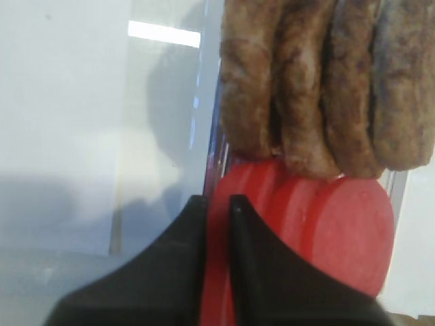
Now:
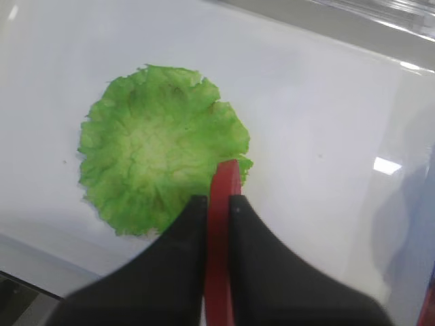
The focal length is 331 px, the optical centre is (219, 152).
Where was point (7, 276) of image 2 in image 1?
out of view
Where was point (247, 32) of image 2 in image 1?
out of view
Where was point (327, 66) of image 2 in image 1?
out of view
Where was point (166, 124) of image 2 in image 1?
out of view
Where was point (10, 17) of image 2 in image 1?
out of view
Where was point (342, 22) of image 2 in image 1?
out of view
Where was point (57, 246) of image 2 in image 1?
out of view
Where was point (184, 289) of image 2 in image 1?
on the gripper
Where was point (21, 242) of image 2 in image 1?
out of view
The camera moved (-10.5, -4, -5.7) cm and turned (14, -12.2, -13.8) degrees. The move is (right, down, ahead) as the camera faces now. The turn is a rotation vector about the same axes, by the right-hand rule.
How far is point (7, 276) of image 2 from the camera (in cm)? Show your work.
Same point in image 1: out of view, so can't triangulate
Depth: about 22.6 cm
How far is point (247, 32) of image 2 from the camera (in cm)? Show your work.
Same point in image 1: out of view, so can't triangulate
Depth: about 25.7 cm
